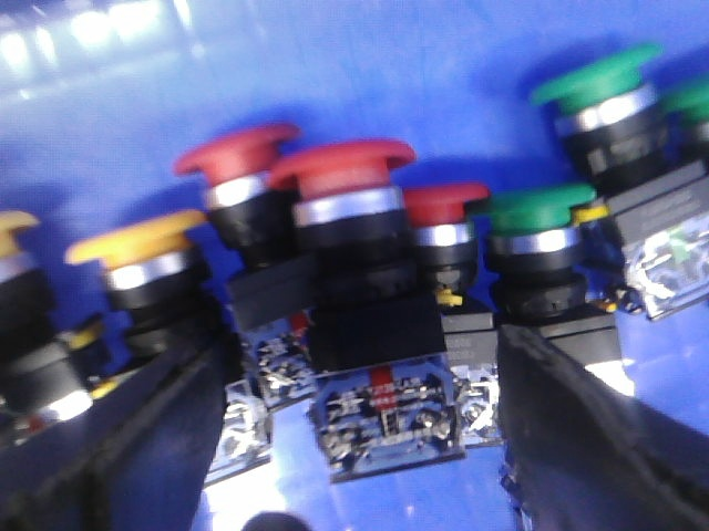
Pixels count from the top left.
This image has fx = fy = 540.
Length of the straight line joining point x=283, y=233 and point x=400, y=103?
A: 4.2 centimeters
B: 9.0 centimeters
C: 6.2 centimeters
D: 2.9 centimeters
C: 6.2 centimeters
If you measured straight from point x=484, y=464 to point x=435, y=206 with a ruler, what would you get?
A: 15.9 centimeters
B: 9.3 centimeters
B: 9.3 centimeters
Determine whether point x=660, y=330 or point x=435, y=206 is closer to the camera.
A: point x=435, y=206
B: point x=660, y=330
A: point x=435, y=206
